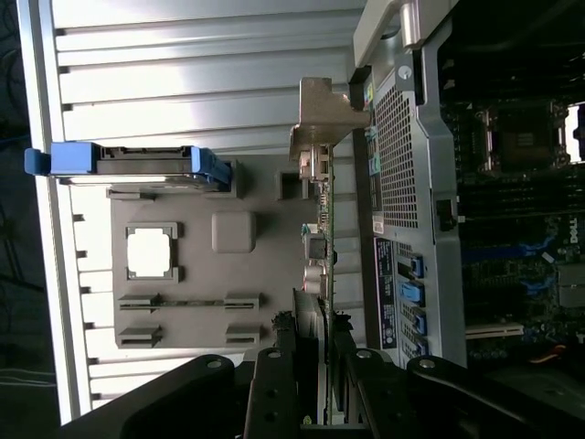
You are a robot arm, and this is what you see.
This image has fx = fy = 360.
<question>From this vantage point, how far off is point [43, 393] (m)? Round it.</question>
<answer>I'd say 1.26 m.</answer>
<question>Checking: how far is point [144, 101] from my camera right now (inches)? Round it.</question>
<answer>Point [144, 101] sits about 15 in away.</answer>
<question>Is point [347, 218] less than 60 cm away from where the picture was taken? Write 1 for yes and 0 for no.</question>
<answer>1</answer>
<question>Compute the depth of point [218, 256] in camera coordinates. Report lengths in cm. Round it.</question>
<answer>It's 39 cm away.</answer>
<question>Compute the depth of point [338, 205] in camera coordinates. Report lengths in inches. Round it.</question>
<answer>I'd say 15 in.</answer>
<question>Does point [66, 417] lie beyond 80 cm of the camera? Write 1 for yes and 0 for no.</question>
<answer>0</answer>
